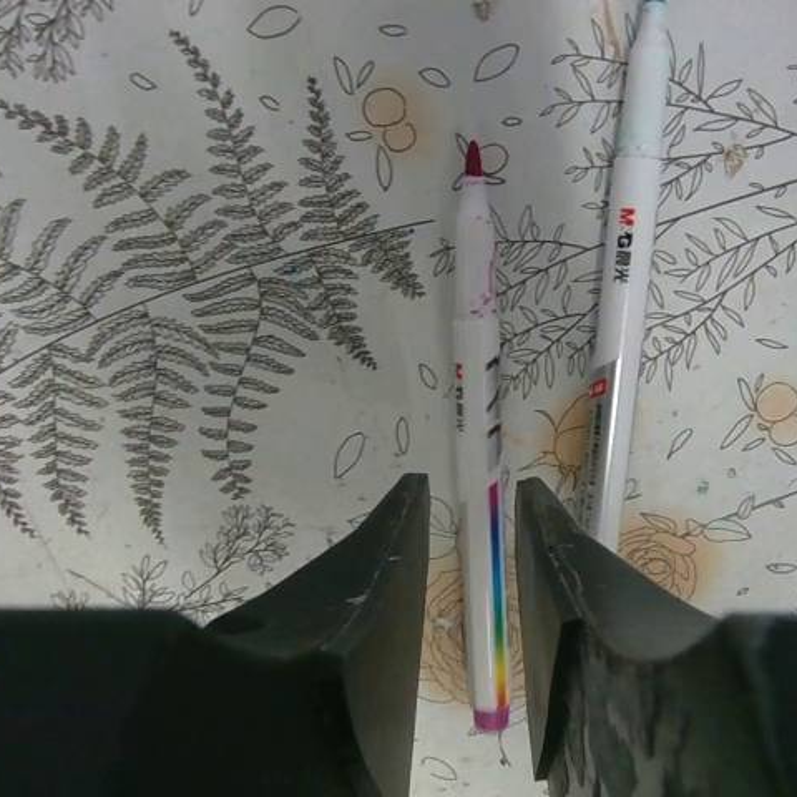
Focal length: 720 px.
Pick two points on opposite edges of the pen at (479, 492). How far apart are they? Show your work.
Real size ≈ 14.1 cm
Opposite edges: (469, 143), (487, 731)
Size in pixels = √((487 − 469)² + (731 − 143)²) = 588 px
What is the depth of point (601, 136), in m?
0.15
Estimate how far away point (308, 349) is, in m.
0.16
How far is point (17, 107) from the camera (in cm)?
14.6
